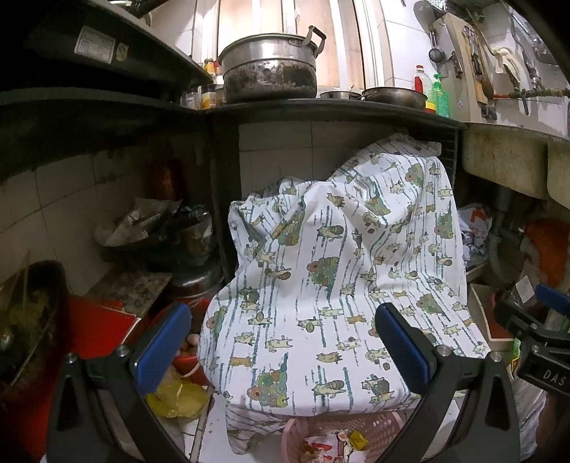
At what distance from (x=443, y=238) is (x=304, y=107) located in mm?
533

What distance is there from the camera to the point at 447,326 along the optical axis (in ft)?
1.180

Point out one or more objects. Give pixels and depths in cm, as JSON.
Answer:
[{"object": "green soap bottle", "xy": [442, 100], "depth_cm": 59.5}, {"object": "wok-type pan", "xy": [395, 96], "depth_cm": 52.3}, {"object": "big printed cloth", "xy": [341, 271], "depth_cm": 46.6}, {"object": "blackened metal pot", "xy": [271, 70], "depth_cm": 37.8}]

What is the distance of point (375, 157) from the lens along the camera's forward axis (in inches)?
21.24

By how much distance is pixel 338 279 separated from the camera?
0.472m

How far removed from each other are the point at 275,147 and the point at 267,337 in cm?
70.0

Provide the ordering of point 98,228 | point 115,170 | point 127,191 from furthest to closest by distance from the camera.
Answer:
point 127,191 > point 115,170 > point 98,228

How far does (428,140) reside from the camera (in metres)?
0.594

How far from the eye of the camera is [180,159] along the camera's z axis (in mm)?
772

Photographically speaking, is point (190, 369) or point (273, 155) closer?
point (190, 369)

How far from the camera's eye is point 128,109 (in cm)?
23.1

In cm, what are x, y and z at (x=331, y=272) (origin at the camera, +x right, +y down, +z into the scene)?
(10.4, 6.9, 45.7)

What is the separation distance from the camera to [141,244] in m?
0.513

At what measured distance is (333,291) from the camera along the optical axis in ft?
1.589

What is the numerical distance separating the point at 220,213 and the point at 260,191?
161 millimetres

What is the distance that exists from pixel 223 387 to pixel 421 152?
79.2 centimetres

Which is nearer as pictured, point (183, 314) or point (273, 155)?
point (183, 314)

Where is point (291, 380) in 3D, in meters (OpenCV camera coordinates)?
(0.014, 0.230, 0.304)
